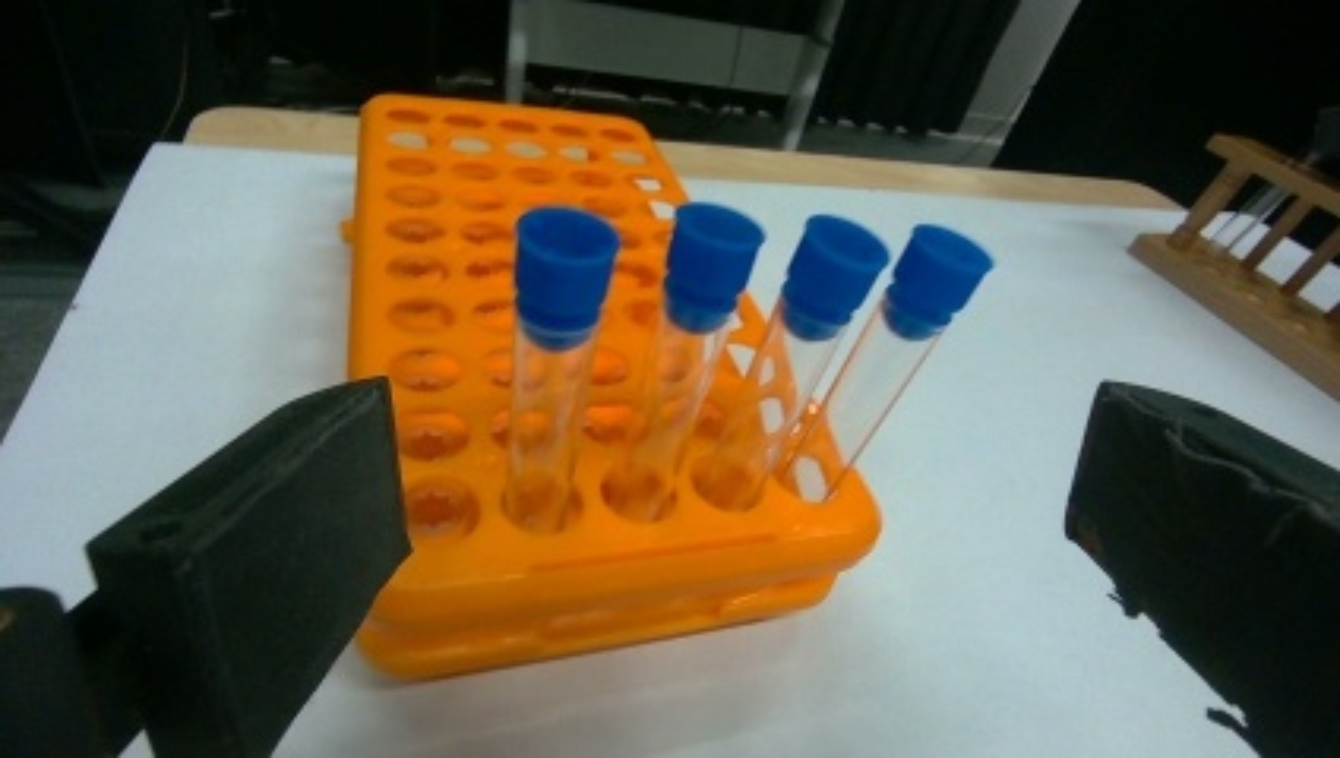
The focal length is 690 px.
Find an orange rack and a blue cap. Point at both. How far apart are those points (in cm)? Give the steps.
Orange rack: pixel (504, 595), depth ~ 14.0 cm
Blue cap: pixel (564, 235), depth ~ 11.1 cm
Difference in the image plane ~ 6.9 cm
Depth difference = 14.0 - 11.1 = 2.9 cm
Straight-line distance = sqrt(difference in the image plane**2 + depth difference**2) = sqrt(6.9**2 + 2.9**2) = 7.5 cm
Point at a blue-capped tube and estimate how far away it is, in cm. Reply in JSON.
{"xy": [943, 266], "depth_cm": 12.8}
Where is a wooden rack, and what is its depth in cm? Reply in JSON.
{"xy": [1253, 301], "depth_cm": 42.2}
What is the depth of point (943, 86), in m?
2.481
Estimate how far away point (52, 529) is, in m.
0.174
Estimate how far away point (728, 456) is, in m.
0.158
